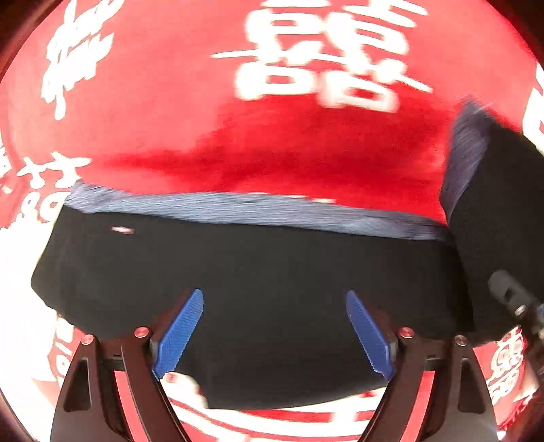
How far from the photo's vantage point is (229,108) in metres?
0.15

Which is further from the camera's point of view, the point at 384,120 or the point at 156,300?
the point at 156,300

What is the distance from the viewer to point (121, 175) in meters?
0.21

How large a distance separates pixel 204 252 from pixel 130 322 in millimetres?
122

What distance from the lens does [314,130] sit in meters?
0.16

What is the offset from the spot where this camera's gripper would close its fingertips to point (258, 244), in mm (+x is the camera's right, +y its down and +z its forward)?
(-16, -20, 97)

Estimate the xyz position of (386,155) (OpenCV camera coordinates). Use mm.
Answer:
(104, -70, 165)

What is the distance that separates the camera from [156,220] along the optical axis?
0.23m

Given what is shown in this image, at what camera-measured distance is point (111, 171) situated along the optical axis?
209 mm

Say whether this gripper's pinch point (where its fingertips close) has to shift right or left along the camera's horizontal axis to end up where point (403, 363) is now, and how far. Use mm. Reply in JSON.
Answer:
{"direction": "right", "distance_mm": 46}

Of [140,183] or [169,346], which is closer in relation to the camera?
[169,346]

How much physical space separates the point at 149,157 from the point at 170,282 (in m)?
0.14

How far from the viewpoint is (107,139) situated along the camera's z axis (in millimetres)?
173

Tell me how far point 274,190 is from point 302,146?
0.07m

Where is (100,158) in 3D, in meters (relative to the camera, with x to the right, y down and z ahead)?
(-0.228, -0.096, 0.193)

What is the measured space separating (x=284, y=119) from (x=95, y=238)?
0.28 metres

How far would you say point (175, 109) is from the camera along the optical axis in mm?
149

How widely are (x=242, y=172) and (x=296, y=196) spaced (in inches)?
2.62

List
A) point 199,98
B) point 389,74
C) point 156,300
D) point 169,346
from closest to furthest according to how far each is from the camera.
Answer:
point 169,346 → point 389,74 → point 199,98 → point 156,300

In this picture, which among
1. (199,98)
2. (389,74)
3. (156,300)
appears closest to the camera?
(389,74)

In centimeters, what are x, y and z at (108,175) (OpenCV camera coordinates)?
(-22.4, -7.5, 21.4)

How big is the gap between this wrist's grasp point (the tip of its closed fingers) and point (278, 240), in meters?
0.10

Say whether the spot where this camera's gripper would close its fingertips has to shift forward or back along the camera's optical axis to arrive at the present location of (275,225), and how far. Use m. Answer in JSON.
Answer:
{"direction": "forward", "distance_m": 0.104}

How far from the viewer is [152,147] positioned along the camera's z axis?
0.18 m

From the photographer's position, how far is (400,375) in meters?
0.05

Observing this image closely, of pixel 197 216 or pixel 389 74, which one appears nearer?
pixel 389 74

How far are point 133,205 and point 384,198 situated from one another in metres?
0.31
